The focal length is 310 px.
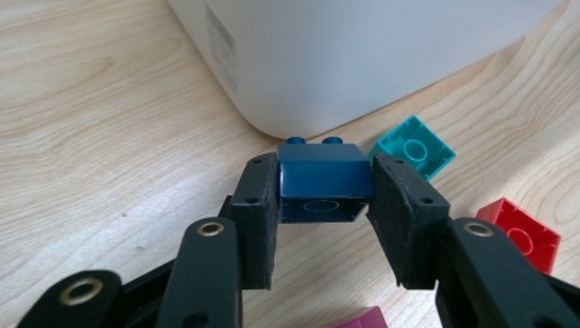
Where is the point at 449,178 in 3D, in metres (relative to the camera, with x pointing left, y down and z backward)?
(-0.095, 0.009, -0.182)

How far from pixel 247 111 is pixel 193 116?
0.04 meters

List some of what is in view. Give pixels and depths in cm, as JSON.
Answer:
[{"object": "dark blue brick", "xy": [323, 178], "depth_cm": 9.8}]

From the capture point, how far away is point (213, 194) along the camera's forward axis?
156 millimetres

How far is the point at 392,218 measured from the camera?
0.08m

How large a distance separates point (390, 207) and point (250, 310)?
0.09m

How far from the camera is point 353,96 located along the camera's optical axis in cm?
14.8

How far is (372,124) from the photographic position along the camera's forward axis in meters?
0.19

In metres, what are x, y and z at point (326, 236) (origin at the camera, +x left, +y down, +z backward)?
(-0.018, 0.036, -0.155)

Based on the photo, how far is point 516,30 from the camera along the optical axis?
0.673ft

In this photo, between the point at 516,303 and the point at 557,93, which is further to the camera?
the point at 557,93

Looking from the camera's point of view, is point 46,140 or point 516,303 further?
point 46,140

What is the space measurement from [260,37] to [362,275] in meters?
0.12

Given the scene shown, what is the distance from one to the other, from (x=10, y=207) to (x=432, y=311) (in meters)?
0.20

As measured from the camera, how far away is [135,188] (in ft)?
0.50

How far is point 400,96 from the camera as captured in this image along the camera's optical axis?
18.6 cm

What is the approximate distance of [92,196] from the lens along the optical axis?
0.482 ft

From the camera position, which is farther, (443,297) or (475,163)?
(475,163)
